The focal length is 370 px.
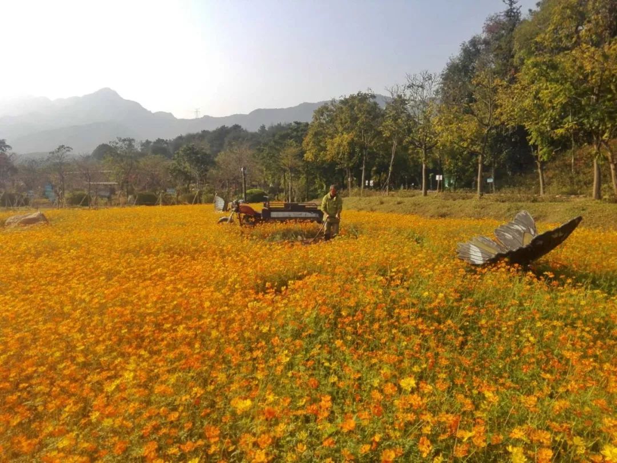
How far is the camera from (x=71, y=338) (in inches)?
145

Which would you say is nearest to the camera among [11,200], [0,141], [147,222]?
[147,222]

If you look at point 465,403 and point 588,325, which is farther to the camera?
point 588,325

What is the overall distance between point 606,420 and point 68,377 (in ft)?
13.0

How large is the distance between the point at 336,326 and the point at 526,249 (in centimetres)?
352

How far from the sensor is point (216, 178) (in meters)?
40.5

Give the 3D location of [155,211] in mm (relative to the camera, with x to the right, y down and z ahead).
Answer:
(-8126, -1074, 19531)

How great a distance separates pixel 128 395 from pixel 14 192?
3720cm

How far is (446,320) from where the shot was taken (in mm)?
4191

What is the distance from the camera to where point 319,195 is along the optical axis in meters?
39.4

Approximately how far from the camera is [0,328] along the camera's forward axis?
12.7ft

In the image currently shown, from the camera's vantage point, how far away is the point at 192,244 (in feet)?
27.2

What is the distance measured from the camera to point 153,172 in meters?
39.5

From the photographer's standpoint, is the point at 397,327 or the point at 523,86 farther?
the point at 523,86

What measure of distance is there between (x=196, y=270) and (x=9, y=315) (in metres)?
2.38

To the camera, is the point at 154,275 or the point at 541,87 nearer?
the point at 154,275

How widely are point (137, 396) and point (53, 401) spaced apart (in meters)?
0.73

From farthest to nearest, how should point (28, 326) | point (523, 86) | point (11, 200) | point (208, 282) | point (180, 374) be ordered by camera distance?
1. point (11, 200)
2. point (523, 86)
3. point (208, 282)
4. point (28, 326)
5. point (180, 374)

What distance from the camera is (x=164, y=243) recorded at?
27.3ft

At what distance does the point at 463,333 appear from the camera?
3838 mm

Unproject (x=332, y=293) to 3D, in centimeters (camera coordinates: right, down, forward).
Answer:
(30, 76, 451)

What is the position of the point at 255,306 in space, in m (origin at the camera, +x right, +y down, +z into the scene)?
(-0.61, 0.86, 4.24)

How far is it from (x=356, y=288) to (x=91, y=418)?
318 cm
